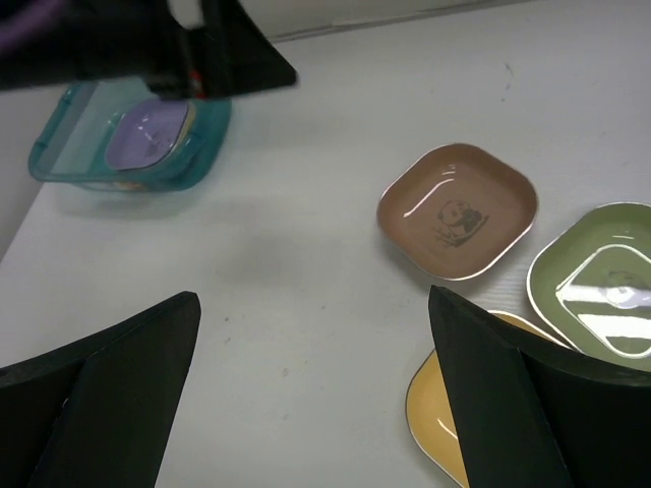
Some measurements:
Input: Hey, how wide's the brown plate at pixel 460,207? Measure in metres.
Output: 0.139
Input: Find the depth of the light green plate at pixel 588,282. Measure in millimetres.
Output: 368
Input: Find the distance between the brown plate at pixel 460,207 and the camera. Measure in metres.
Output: 0.446
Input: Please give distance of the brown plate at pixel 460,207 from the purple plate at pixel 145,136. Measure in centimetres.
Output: 50.7
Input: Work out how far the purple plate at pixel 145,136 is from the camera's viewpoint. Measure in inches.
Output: 25.6
